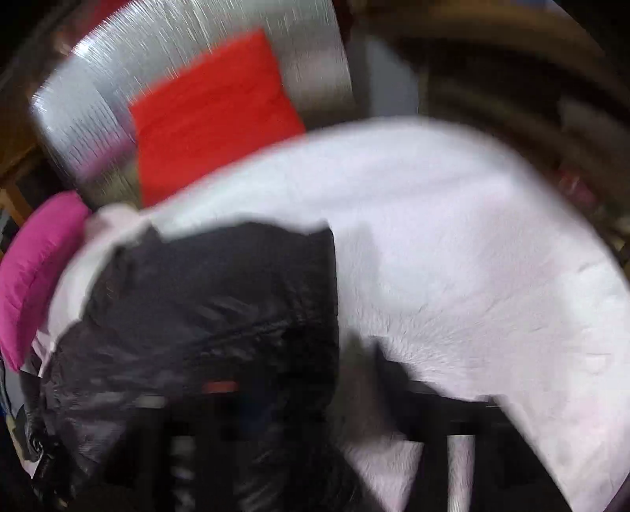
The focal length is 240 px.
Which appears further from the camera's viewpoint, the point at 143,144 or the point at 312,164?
the point at 143,144

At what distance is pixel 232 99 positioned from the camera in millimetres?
377

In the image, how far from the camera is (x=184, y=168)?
399 mm

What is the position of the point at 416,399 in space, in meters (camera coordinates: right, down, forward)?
(0.037, 0.046, 0.078)

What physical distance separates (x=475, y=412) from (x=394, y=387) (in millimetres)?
35

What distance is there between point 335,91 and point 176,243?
0.59m

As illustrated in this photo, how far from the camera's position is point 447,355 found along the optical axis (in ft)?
0.48

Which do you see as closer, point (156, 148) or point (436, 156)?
point (436, 156)

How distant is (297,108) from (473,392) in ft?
2.33

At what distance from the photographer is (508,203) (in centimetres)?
20.6

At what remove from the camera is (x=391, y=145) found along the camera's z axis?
1.041ft

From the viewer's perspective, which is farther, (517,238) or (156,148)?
(156,148)

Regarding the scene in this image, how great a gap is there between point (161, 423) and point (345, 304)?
0.15 metres

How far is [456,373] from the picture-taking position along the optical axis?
0.14 metres

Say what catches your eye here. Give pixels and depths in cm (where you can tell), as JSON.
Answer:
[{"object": "white blanket", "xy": [473, 244], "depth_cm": 19.0}, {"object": "jacket", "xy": [205, 307]}]

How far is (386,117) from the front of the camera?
657 mm

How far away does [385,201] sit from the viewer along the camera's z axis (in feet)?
0.80

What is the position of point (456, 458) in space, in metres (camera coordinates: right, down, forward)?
(0.088, 0.115, 0.103)
